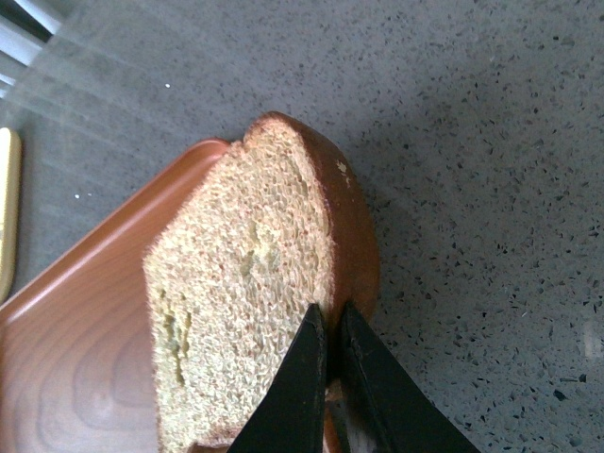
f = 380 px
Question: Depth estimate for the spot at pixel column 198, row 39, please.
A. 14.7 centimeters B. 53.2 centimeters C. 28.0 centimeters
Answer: C

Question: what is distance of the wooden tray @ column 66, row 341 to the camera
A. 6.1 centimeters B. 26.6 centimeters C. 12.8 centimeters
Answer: B

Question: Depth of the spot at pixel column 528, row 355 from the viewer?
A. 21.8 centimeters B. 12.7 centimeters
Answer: B

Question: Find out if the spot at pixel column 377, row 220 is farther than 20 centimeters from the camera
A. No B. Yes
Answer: A

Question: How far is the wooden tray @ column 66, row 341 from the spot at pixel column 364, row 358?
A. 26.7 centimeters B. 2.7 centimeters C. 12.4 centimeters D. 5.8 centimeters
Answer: A

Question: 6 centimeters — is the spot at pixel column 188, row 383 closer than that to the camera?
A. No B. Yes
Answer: A

